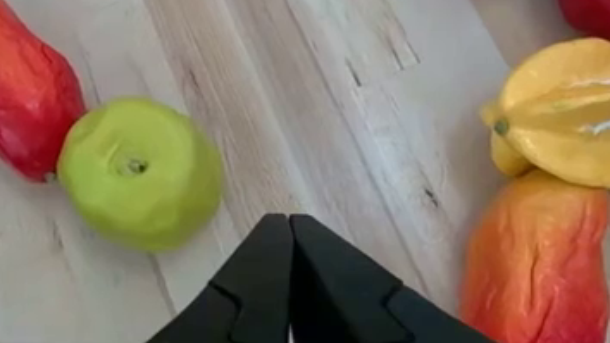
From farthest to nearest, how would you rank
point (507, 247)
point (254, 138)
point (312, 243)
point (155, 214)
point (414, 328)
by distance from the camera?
point (254, 138) > point (507, 247) > point (155, 214) > point (312, 243) > point (414, 328)

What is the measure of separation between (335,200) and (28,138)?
15.7 centimetres

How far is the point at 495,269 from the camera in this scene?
263mm

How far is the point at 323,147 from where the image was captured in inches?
12.08

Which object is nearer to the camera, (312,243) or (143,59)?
(312,243)

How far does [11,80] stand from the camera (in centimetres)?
24.8

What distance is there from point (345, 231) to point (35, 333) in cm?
16.7

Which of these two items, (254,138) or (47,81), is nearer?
(47,81)

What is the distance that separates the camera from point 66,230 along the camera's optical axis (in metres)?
0.284

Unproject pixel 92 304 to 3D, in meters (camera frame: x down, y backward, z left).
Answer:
(0.068, -0.278, 0.109)

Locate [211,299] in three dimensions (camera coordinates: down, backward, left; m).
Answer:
(0.016, -0.071, 0.012)

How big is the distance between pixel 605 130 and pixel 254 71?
0.566ft

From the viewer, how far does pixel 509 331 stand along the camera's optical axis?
0.249m

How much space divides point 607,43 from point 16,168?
11.59 inches

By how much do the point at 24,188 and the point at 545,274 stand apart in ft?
0.838

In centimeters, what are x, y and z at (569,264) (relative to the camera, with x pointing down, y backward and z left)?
(3.9, -25.4, -11.1)

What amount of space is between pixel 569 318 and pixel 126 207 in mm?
190

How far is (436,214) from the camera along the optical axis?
1.000ft

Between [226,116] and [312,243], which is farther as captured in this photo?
[226,116]

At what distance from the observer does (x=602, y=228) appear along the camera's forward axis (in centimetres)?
26.6

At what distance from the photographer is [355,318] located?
6.8 cm

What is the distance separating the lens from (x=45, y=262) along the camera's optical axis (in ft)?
0.918

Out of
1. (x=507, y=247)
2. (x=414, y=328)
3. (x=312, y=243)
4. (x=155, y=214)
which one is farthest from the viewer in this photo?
(x=507, y=247)
